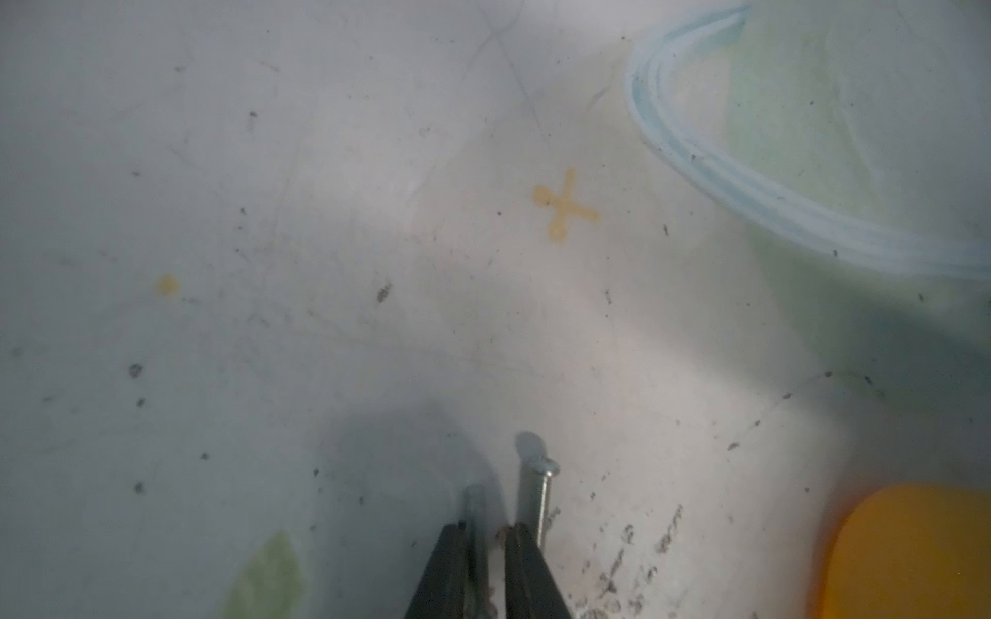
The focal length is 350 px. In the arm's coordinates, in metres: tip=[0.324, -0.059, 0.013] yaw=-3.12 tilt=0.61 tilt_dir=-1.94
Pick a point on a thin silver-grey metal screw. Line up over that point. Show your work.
Thin silver-grey metal screw: at (542, 467)
Spot straight below the gripper: (481, 522)
Error right in the picture ≈ 0.018 m
Error up in the picture ≈ 0.014 m
Picture right, in the arm's axes = (cos(yaw), sin(yaw)) = (cos(-3.12), sin(-3.12)) = (-1.000, -0.022)
Picture up, in the arm's axes = (-sin(yaw), cos(yaw)) = (0.022, -1.000)
Move = error right · picture right + error up · picture up = 0.018 · (-1.000, -0.022) + 0.014 · (0.022, -1.000) = (-0.018, -0.014) m
Goal = tip + move = (0.324, -0.059) + (-0.018, -0.014) = (0.306, -0.073) m
Distance to move = √((-0.018)² + (-0.014)²) = 0.023 m
Lined up before moving (within 0.02 m)? 0.023 ≥ 0.02, so no
